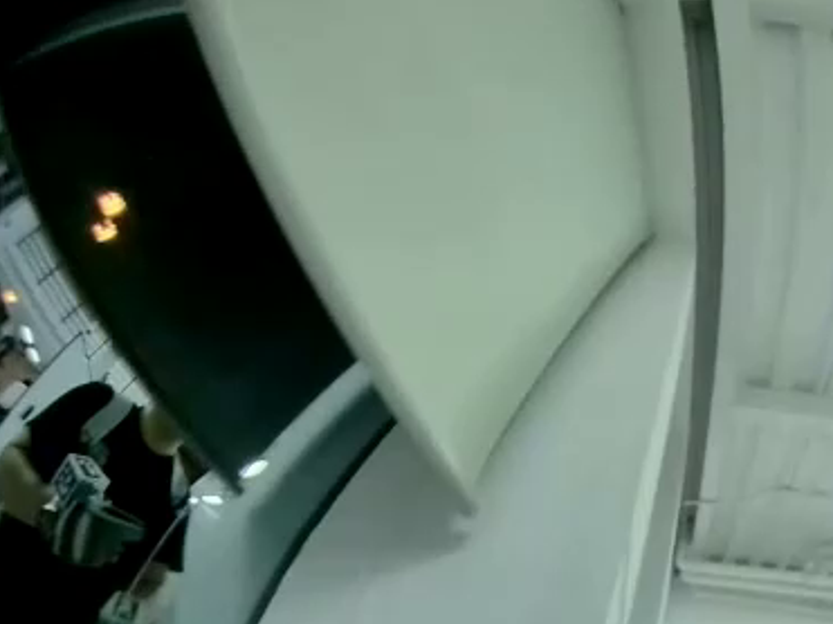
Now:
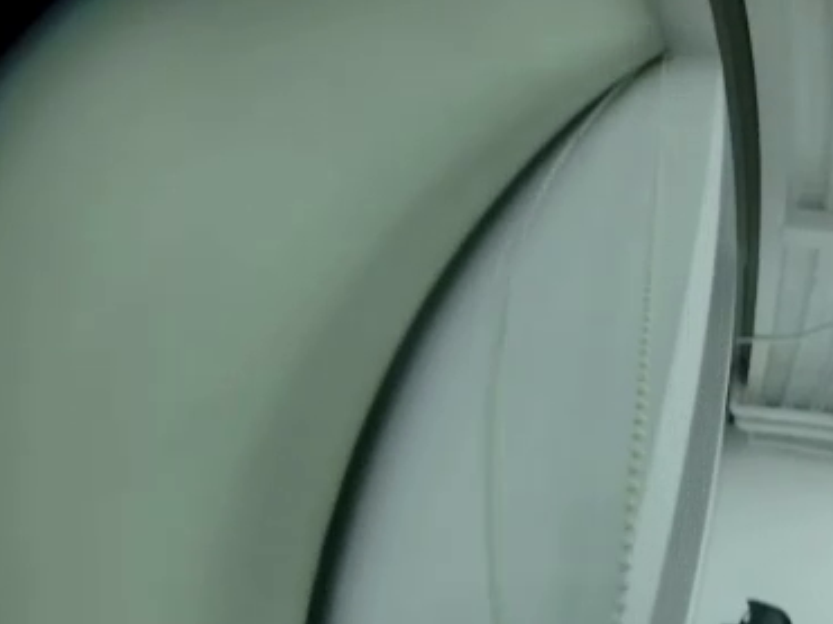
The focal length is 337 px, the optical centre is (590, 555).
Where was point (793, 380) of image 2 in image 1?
[734, 538]
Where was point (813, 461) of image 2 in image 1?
[754, 610]
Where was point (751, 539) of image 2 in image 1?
out of view
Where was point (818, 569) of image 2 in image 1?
out of view
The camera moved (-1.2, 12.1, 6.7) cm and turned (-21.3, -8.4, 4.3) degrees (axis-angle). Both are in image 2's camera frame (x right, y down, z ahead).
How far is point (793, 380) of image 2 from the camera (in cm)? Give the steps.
Match in image 1: (734, 538)
Lens distortion: too large to triangulate
Estimated depth ≈ 193.8 cm
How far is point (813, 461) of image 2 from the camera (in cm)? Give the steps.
Match in image 1: (754, 610)
Lens distortion: too large to triangulate
Estimated depth ≈ 216.8 cm
